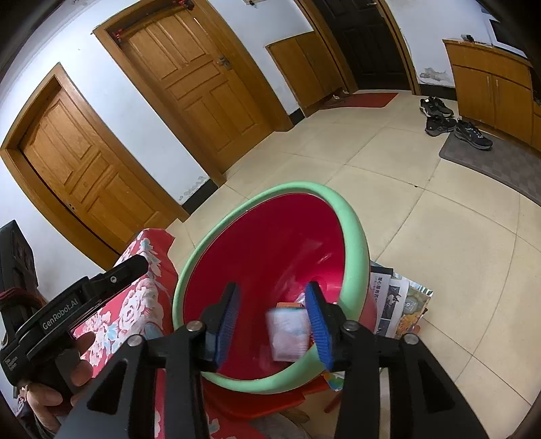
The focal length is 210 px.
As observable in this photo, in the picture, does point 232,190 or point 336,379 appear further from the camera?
point 232,190

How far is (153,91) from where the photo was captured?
113.6cm

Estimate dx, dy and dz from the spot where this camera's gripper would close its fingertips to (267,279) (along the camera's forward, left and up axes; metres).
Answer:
(0.243, 0.008, -0.045)

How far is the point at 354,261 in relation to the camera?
14.1 centimetres

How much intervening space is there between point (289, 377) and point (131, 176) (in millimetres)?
1950

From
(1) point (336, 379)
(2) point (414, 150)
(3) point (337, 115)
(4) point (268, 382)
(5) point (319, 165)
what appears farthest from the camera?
(3) point (337, 115)

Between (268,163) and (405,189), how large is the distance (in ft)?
3.571

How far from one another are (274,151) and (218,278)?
1616mm

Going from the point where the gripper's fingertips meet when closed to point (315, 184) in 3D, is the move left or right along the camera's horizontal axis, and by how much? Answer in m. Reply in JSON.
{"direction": "right", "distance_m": 0.045}

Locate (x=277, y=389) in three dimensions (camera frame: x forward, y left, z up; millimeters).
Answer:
(130, -5, -122)

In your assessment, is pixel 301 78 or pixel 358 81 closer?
pixel 301 78

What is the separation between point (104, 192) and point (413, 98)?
2.959 metres

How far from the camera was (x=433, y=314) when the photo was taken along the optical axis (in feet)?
1.472

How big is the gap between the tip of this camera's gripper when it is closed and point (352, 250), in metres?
0.066

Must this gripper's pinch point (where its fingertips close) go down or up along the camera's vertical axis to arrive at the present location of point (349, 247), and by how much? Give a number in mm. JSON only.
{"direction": "up", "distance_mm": 27}

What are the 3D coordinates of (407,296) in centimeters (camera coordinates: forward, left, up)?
(31.2, -25.2, -11.4)

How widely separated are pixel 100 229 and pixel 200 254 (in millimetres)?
2018

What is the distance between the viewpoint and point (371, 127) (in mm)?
1230

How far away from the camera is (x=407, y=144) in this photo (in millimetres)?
939

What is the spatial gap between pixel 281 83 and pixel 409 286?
204.9 cm

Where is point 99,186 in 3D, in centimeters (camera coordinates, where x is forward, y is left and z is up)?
(137.9, 157.4, 44.6)

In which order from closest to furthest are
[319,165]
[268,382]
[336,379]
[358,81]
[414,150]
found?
[268,382] → [336,379] → [414,150] → [319,165] → [358,81]

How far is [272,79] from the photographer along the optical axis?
1.566m

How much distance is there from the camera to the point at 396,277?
1.139 ft

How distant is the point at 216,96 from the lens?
1.604 meters

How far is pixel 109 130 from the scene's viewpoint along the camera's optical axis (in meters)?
1.078

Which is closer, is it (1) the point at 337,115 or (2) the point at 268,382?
(2) the point at 268,382
